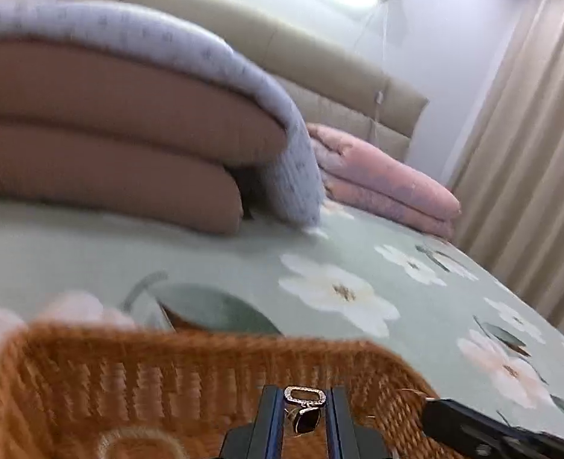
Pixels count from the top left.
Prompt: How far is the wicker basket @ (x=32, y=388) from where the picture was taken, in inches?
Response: 5.8

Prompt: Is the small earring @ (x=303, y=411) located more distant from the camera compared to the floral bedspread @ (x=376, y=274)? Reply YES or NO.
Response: NO

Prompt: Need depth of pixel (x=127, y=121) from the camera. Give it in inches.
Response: 18.1

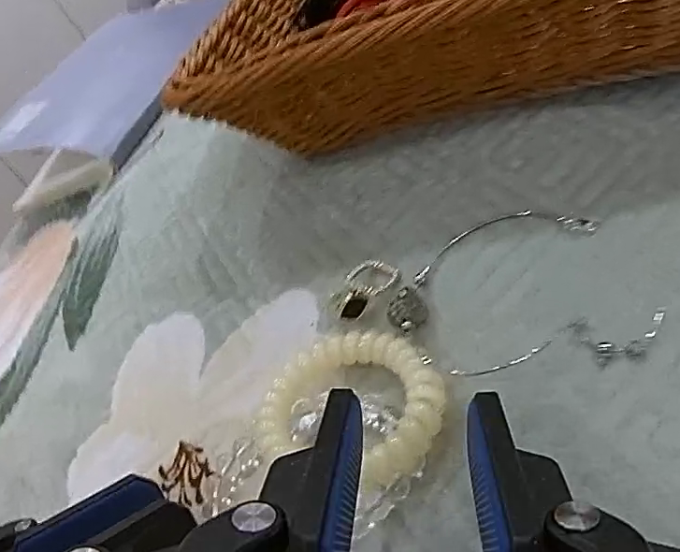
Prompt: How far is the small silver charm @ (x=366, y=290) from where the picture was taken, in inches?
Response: 7.4

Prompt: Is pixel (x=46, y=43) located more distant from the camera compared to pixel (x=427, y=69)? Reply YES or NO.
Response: YES

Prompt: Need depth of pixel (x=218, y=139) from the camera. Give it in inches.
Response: 13.1

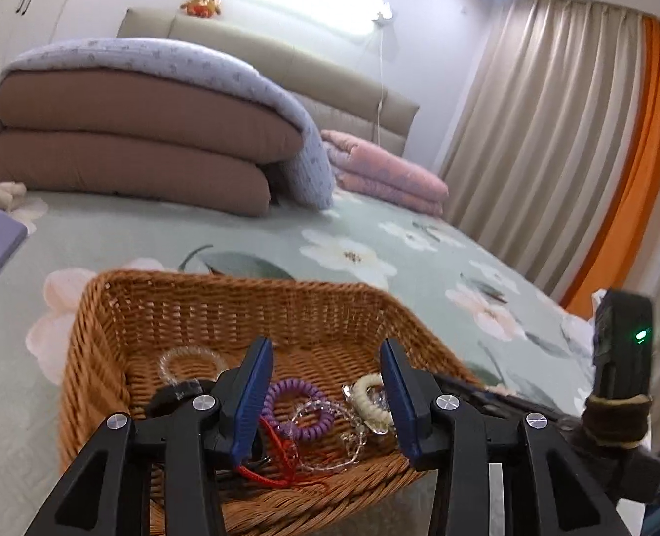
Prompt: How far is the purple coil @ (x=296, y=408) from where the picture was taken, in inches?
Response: 7.6

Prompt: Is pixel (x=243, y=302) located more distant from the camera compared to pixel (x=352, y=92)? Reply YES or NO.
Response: NO

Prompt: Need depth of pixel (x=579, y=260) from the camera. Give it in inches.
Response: 49.4

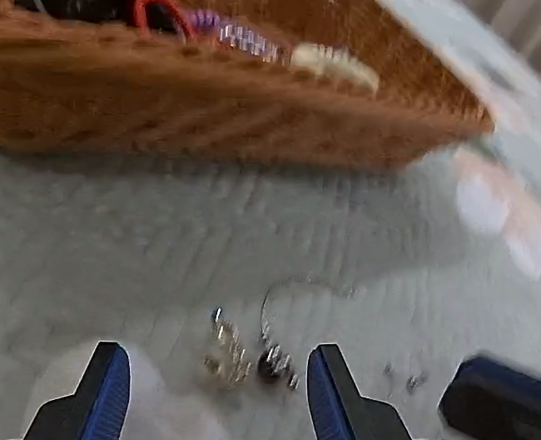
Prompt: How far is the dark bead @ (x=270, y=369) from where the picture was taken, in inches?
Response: 6.1

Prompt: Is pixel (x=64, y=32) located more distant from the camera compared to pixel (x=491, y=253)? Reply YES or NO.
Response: NO

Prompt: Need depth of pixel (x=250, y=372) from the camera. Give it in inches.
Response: 6.1

